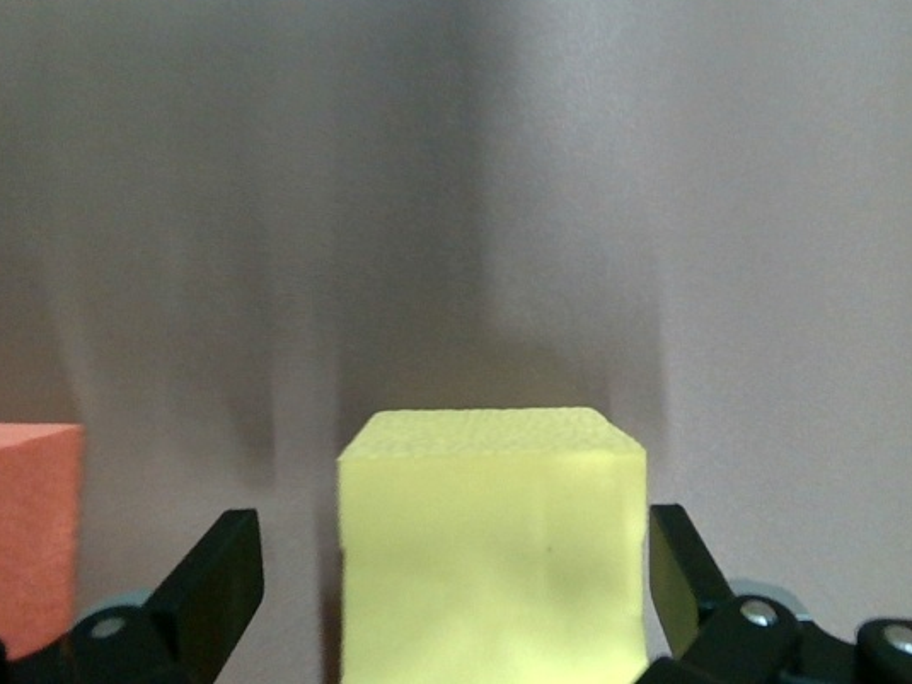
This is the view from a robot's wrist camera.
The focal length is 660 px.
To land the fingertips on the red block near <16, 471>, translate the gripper 101mm to the left, 16mm up and 10mm back.
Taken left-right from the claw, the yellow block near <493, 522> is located 9mm to the right.
